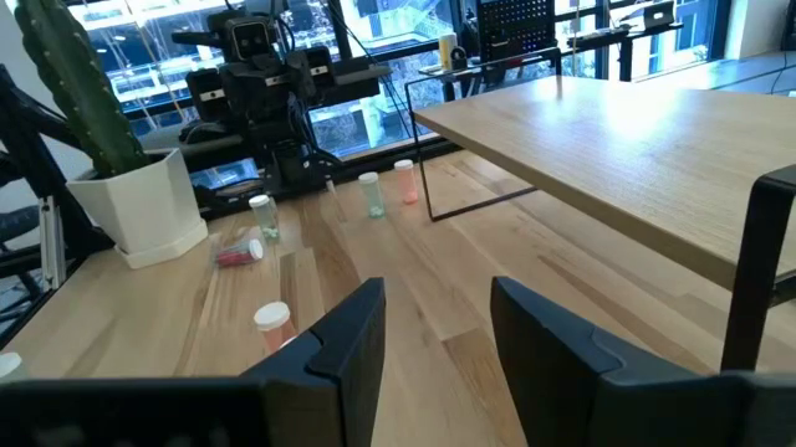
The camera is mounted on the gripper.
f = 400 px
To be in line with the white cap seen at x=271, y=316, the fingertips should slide 11.3 cm to the left.
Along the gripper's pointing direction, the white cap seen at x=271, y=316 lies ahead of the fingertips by 16.5 cm.
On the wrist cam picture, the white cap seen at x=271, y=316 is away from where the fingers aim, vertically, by 11.6 cm down.
